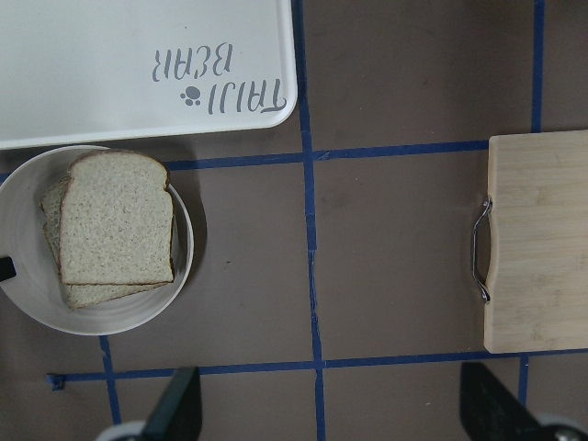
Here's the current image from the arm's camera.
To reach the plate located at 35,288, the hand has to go left.
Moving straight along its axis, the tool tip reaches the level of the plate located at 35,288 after 29.5 cm.
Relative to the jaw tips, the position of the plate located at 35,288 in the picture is higher.
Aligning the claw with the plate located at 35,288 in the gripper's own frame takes 29.4 cm to the left and 4.9 cm down.
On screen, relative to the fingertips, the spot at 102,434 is lower.
